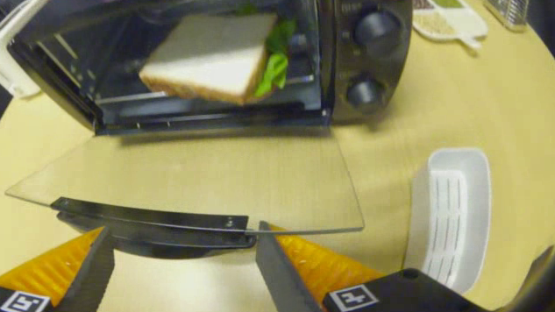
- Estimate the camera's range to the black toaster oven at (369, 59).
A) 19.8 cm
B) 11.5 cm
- A) 19.8 cm
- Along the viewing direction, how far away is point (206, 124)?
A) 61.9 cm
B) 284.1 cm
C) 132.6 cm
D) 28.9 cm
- D) 28.9 cm
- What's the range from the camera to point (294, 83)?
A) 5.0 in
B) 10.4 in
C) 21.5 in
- B) 10.4 in
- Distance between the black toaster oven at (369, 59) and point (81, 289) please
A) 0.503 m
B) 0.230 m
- B) 0.230 m
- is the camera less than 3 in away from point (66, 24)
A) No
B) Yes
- A) No
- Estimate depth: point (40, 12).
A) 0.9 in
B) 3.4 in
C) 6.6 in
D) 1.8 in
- C) 6.6 in
